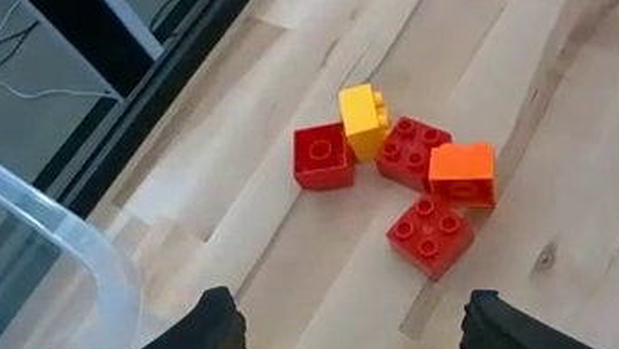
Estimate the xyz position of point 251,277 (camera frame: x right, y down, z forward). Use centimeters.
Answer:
(-3.4, 6.1, 33.9)

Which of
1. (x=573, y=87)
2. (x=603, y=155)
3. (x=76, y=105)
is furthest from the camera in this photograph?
(x=76, y=105)

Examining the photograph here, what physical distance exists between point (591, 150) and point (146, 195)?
0.275 m

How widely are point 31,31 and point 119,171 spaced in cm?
189.0

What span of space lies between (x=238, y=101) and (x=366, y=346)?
0.642 feet

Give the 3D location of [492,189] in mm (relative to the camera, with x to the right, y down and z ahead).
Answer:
(94, 8, 300)

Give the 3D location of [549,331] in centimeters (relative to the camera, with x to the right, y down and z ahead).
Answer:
(3.6, 2.3, 8.5)

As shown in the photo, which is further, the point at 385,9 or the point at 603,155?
the point at 385,9

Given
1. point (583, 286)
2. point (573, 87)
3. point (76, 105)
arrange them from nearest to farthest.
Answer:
point (583, 286) → point (573, 87) → point (76, 105)

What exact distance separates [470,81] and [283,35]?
0.142 m

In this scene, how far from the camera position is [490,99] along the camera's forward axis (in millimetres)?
347

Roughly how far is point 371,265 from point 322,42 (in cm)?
17.1

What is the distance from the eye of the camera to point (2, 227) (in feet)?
1.048

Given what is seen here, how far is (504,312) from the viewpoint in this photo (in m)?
0.092

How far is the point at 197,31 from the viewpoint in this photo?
0.435 m

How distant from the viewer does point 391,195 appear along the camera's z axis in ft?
1.106

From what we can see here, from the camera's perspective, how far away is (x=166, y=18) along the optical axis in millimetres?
1824

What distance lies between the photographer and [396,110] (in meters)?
0.365

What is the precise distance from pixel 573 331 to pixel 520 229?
5.8 centimetres

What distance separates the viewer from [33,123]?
1.795 m

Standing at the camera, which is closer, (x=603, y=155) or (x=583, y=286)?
(x=583, y=286)

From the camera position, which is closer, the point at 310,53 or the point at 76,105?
the point at 310,53

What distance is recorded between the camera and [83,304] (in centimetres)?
36.7
